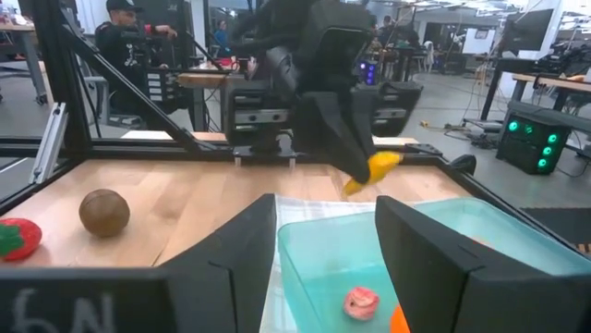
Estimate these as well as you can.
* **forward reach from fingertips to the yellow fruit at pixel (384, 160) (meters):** 0.111
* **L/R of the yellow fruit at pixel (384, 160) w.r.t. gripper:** right
